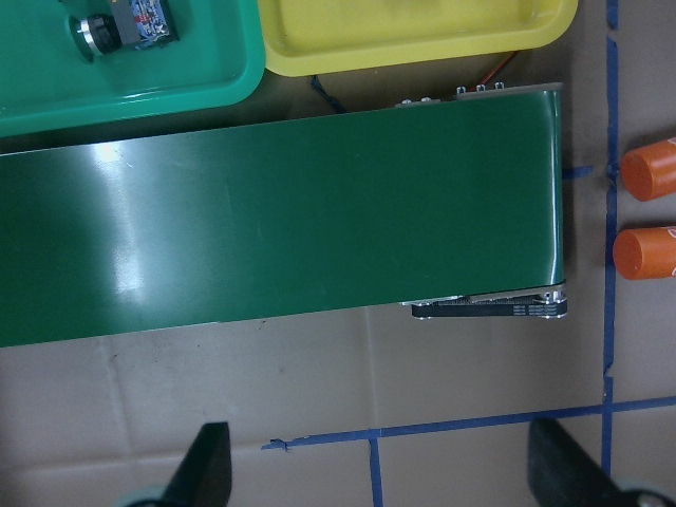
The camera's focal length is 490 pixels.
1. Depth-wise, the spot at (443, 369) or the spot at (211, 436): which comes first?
the spot at (211, 436)
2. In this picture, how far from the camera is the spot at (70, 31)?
40.3 centimetres
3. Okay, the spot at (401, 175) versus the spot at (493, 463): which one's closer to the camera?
the spot at (401, 175)
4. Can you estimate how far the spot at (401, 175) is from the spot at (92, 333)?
27.4 centimetres
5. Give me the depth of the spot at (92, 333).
38.9 centimetres
